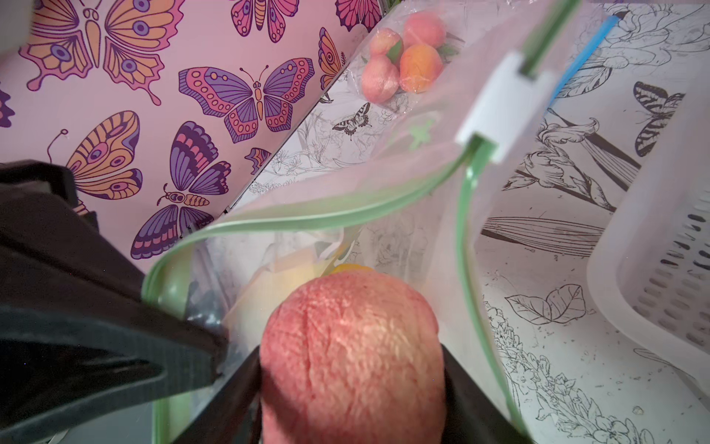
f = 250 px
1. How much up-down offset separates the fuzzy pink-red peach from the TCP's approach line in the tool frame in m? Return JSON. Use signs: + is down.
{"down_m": -0.025}
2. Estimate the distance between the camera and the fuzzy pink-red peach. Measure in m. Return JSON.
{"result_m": 0.070}
